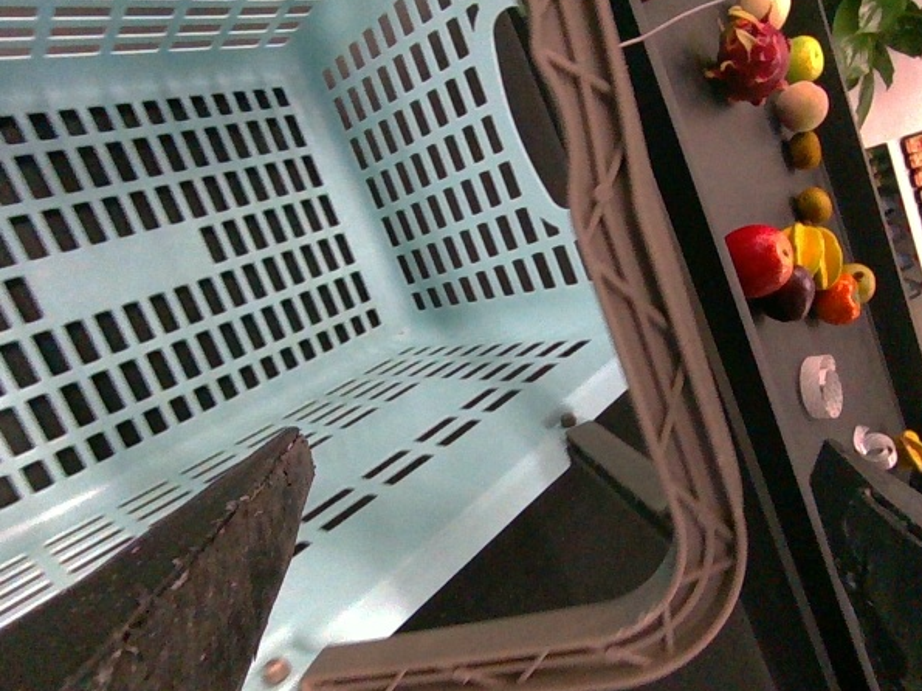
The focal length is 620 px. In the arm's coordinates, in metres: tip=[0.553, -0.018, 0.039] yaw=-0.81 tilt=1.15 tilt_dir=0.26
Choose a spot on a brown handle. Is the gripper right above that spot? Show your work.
Brown handle: at (651, 419)
Going straight down, the gripper lands at: (59, 533)
Offset right in the picture ≈ 0.018 m
Offset up in the picture ≈ 0.008 m
Picture right, in the arm's axes = (cos(yaw), sin(yaw)) = (cos(-0.81), sin(-0.81)) = (0.689, -0.724)
Picture up, in the arm's axes = (-sin(yaw), cos(yaw)) = (0.724, 0.689)
Move = offset right × picture right + offset up × picture up = 0.018 × (0.689, -0.724) + 0.008 × (0.724, 0.689) = (0.018, -0.008) m
New position = tip + move = (0.553, -0.018) + (0.018, -0.008) = (0.571, -0.026) m
Length of the move = √(0.018² + (-0.008)²) = 0.01970 m
Lined up (within 0.02 m)? 0.01970 < 0.02, so yes
